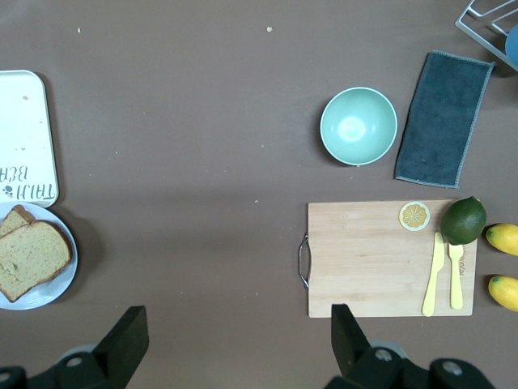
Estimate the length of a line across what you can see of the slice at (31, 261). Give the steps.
Real span ≈ 11.4 cm
Opposite edges: (12, 230), (43, 281)
Span in pixels = √((43 − 12)² + (281 − 230)²) = 60 px
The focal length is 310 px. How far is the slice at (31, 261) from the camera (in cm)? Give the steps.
Depth = focal length × real span ÷ span in pixels = 310 × 11.4 ÷ 60 = 58.9 cm
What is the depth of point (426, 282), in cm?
61.7
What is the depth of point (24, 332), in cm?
67.6
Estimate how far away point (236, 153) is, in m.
0.604
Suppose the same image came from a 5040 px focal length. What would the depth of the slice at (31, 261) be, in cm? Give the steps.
Depth = focal length × real span ÷ span in pixels = 5040 × 11.4 ÷ 60 = 957.6 cm
